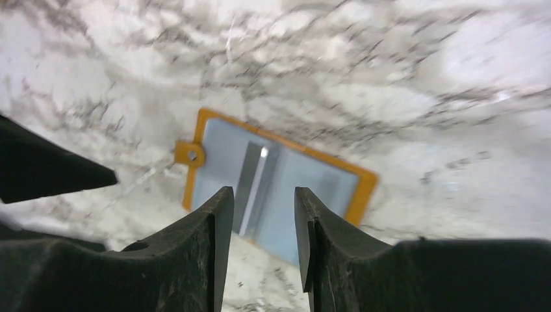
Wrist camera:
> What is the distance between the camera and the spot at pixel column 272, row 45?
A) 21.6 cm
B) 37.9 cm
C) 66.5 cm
A
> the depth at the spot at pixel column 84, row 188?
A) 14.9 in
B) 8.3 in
B
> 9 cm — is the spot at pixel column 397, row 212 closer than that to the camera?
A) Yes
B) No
B
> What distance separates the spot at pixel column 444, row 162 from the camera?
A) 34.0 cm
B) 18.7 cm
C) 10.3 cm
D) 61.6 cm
B
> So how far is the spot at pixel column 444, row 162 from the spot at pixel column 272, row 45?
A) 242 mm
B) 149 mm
B
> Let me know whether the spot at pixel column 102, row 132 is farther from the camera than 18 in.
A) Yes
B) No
B
